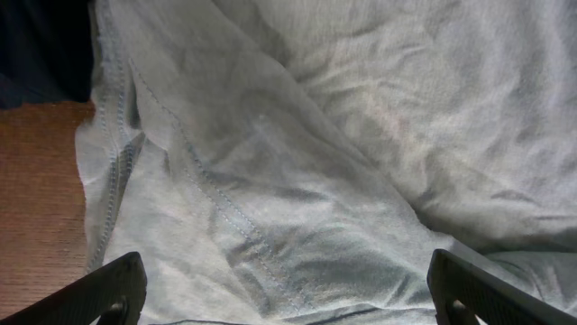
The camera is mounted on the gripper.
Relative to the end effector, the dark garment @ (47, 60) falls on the left.
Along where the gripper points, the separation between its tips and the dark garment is four centimetres.
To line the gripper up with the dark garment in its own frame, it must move six centimetres up.
